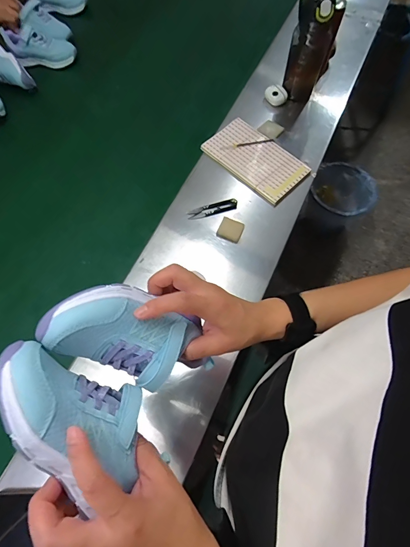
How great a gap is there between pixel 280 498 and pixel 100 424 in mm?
170

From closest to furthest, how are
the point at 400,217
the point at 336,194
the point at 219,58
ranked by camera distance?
1. the point at 219,58
2. the point at 336,194
3. the point at 400,217

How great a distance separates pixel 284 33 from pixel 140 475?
1006 millimetres

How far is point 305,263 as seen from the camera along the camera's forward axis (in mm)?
1389

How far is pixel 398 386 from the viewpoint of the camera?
22.6 centimetres

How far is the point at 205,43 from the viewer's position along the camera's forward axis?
0.779 meters

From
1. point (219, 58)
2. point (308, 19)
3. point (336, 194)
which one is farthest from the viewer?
point (336, 194)

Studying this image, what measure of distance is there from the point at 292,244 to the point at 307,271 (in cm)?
13.2

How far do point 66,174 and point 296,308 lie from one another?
661mm

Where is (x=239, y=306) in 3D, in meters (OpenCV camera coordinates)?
(0.036, 0.034, 0.339)

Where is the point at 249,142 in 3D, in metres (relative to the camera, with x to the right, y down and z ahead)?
(0.098, -0.288, 0.707)

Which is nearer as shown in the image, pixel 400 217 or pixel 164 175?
pixel 164 175

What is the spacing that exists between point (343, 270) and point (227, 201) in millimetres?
942

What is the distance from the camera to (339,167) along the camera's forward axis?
1.306 m

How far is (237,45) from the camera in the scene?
77.2 centimetres

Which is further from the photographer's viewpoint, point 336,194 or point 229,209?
point 336,194

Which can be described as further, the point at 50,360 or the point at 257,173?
the point at 257,173

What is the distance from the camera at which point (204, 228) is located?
2.089 ft

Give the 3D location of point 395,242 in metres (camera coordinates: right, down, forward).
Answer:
(0.878, -0.143, 1.463)

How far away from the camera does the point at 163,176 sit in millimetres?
784

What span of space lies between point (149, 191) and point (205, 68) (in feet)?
1.097

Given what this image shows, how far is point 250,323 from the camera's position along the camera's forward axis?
0.330m

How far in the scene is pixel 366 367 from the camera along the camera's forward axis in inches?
10.14
